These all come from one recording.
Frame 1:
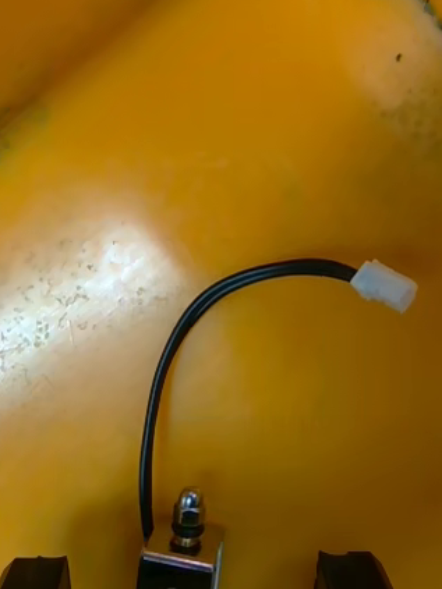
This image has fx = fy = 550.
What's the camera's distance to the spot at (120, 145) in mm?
105 mm.
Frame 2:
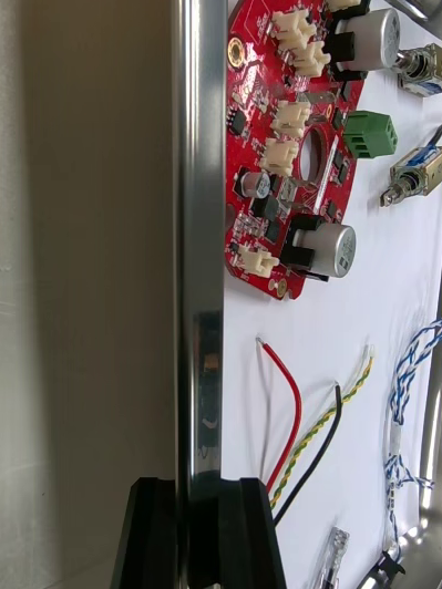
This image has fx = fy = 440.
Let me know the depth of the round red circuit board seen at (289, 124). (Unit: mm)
131 mm.
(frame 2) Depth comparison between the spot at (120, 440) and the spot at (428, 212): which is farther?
The spot at (428, 212).
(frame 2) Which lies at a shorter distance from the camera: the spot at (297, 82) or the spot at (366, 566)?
The spot at (297, 82).
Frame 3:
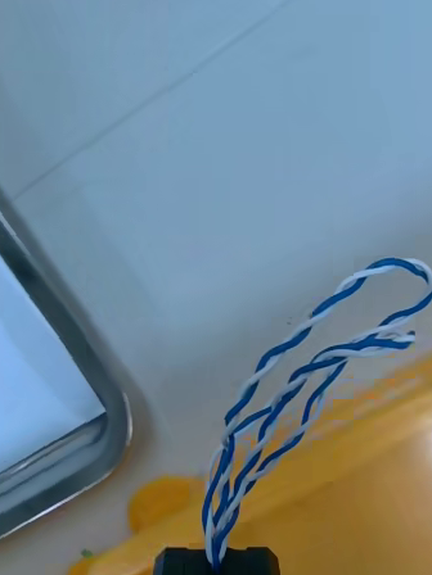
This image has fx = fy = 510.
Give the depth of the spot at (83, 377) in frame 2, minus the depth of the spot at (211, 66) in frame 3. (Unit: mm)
-124 mm.
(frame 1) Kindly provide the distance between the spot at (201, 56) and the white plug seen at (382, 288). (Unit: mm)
55 mm.
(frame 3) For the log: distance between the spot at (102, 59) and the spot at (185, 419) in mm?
190 mm.
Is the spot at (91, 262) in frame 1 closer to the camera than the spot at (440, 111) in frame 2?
Yep.
